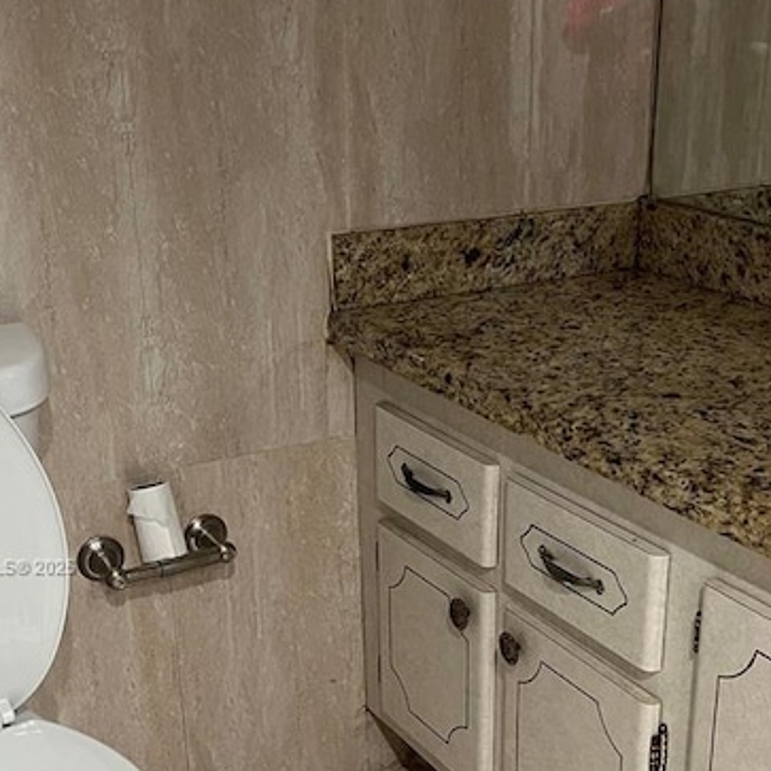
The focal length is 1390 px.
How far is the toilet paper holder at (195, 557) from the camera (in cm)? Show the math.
Endpoints: (77, 570), (230, 539)
True size ≈ 21.7 cm
Size in pixels = sqrt((230 - 77)^2 + (570 - 539)^2) = 156 px
Depth = focal length * true size / size in pixels = 1390 * 21.7 / 156 = 193.4 cm
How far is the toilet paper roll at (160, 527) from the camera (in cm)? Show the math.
Endpoints: (144, 484), (167, 561)
True size ≈ 11.1 cm
Size in pixels = sqrt((167 - 144)^2 + (561 - 484)^2) = 80 px
Depth = focal length * true size / size in pixels = 1390 * 11.1 / 80 = 192.9 cm
